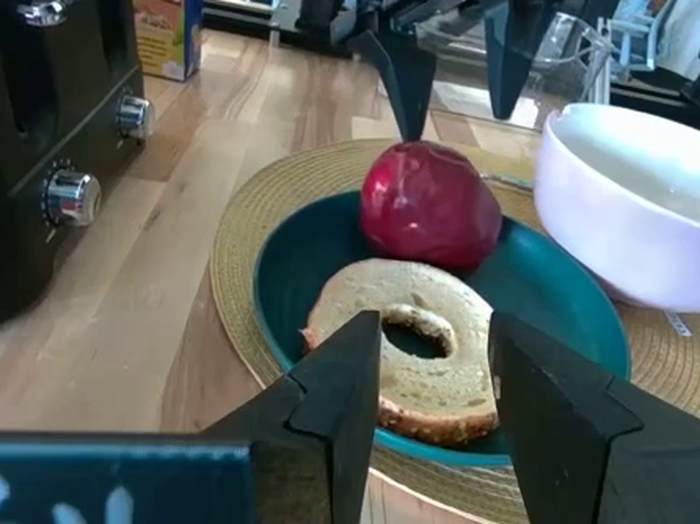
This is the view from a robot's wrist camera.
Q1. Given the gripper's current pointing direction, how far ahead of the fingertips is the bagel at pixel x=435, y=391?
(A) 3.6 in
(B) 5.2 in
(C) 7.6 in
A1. A

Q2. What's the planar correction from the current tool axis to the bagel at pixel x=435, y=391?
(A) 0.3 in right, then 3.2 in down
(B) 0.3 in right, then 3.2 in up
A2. A

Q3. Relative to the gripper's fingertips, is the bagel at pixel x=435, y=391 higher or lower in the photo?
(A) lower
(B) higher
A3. A

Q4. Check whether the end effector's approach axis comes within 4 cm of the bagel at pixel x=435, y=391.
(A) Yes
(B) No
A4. B

